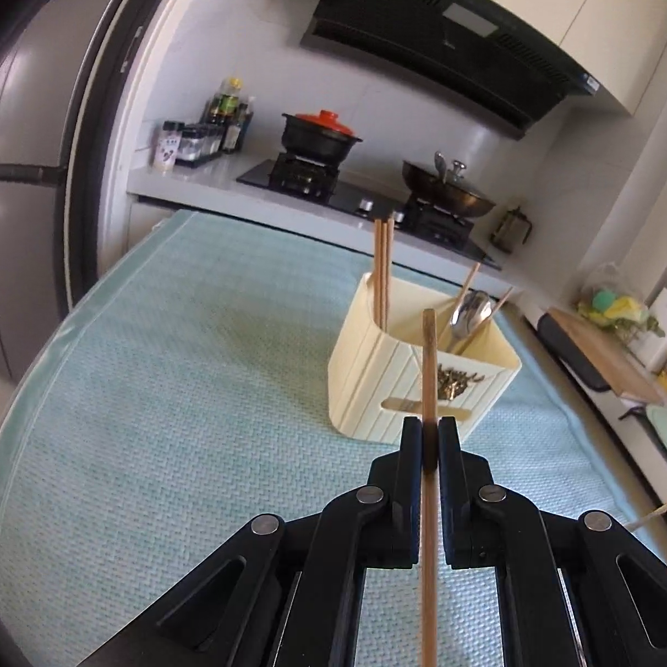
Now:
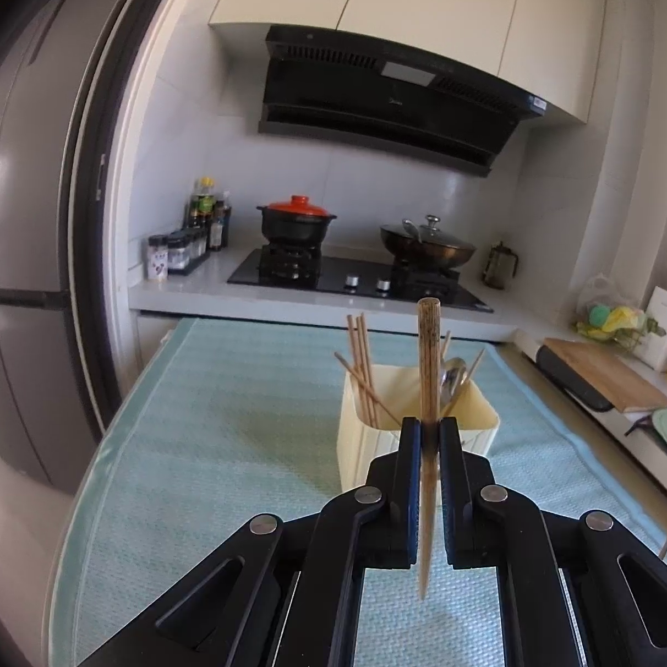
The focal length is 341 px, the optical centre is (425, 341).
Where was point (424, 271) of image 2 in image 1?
[439, 213]
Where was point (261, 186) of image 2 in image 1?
[289, 99]
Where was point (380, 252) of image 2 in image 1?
[394, 188]
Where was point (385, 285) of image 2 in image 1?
[399, 217]
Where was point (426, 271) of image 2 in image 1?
[441, 213]
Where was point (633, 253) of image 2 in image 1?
[648, 251]
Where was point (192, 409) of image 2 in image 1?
[173, 297]
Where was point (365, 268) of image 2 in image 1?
[378, 198]
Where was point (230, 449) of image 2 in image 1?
[207, 346]
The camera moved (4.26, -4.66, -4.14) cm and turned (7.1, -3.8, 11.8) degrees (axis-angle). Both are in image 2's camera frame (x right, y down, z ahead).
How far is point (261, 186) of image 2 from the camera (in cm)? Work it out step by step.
Same point in image 1: (289, 99)
Lens distortion: too large to triangulate
Estimated depth ~ 104.6 cm
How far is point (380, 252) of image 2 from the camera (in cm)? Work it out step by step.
Same point in image 1: (394, 188)
Lens distortion: too large to triangulate
Estimated depth ~ 130.5 cm
